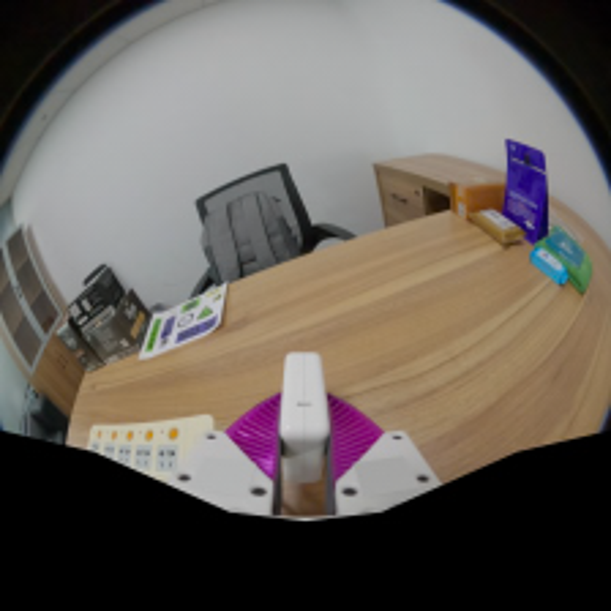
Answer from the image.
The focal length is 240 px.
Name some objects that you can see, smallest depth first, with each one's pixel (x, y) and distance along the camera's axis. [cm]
1. black box: [118, 331], 34.2 cm
2. orange cardboard box: [465, 200], 36.1 cm
3. white printed sheet: [197, 317], 39.9 cm
4. wooden drawer cabinet: [415, 186], 76.6 cm
5. black office chair: [257, 222], 77.2 cm
6. gray backpack: [246, 235], 77.3 cm

